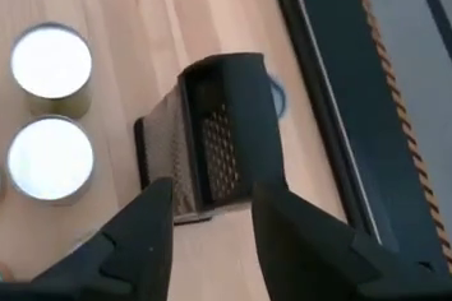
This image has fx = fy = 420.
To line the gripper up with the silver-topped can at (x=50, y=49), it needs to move 11.1 cm left.
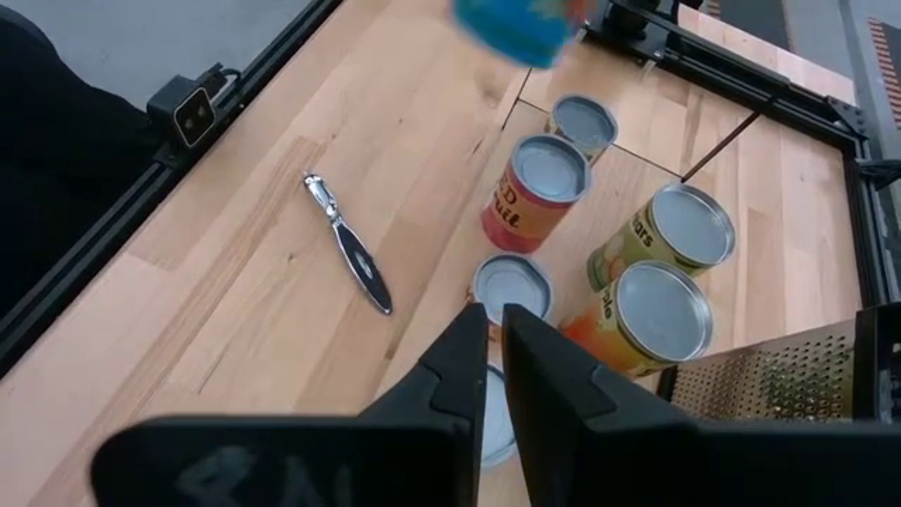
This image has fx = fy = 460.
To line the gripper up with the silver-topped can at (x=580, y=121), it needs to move 11.0 cm right.
